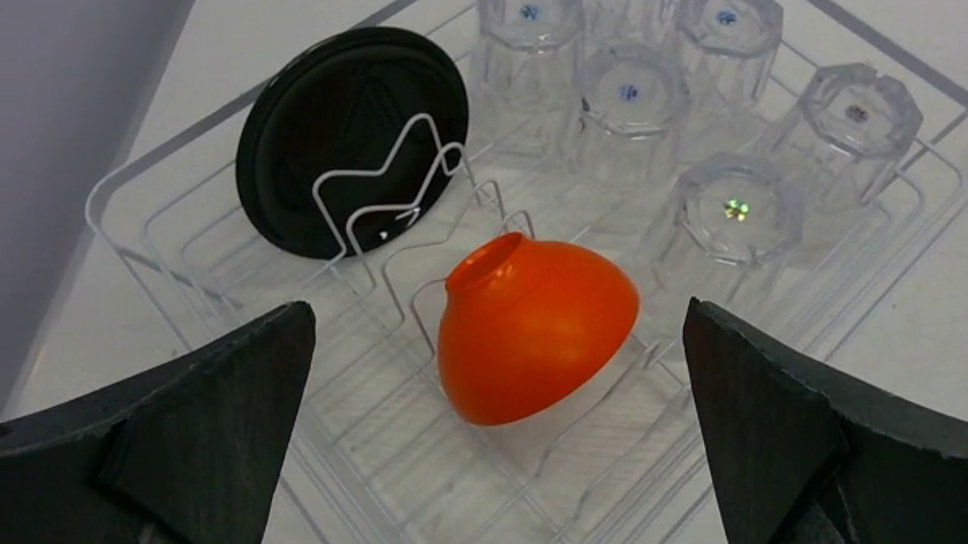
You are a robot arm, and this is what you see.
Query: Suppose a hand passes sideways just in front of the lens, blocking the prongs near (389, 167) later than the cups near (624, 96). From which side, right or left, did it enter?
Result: right
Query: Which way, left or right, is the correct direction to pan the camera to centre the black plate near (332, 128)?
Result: left
